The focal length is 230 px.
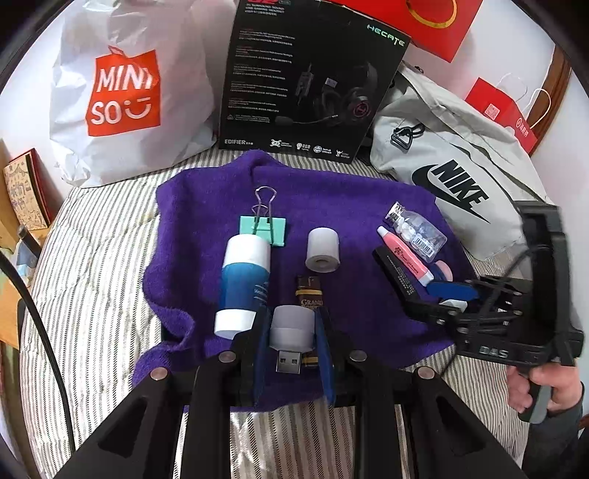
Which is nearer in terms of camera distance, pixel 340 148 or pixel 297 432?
pixel 297 432

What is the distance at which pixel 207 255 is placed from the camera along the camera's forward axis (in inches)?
7.45

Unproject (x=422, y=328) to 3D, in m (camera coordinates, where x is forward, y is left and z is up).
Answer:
(0.197, -0.135, -0.075)

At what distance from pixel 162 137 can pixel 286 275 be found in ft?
0.647

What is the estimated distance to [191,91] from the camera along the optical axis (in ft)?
0.570

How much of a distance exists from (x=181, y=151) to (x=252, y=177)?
0.110 m

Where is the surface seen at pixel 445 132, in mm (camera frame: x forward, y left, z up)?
(246, -236, 189)

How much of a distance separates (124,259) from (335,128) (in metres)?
0.305

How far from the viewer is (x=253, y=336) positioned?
0.091 metres

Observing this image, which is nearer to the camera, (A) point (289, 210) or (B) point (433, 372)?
(B) point (433, 372)

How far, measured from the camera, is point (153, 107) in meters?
0.146

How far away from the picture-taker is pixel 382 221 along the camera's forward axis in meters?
0.267

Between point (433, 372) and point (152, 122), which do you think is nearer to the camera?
point (433, 372)

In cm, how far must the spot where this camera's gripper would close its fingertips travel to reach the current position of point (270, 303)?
5.2

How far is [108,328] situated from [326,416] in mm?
192

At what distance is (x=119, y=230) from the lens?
18.6 centimetres

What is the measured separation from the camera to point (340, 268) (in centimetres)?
21.4

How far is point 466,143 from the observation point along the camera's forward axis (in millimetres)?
237

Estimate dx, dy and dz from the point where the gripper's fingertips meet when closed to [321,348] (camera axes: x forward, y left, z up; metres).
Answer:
(-0.039, -0.013, -0.005)

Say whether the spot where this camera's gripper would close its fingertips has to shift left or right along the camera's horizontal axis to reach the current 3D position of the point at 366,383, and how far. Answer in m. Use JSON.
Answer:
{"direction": "right", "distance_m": 0.025}

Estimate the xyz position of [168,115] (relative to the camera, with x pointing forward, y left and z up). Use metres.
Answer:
(0.170, 0.122, 0.140)

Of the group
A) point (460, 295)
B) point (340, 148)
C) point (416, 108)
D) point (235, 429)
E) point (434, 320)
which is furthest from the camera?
point (340, 148)

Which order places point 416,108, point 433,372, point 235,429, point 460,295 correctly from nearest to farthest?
point 433,372 < point 235,429 < point 460,295 < point 416,108

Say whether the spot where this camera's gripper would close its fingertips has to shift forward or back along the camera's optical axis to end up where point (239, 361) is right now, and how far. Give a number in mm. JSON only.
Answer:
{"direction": "back", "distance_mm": 55}

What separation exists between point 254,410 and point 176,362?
0.065 metres

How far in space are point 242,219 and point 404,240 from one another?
190mm

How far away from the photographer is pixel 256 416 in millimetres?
134
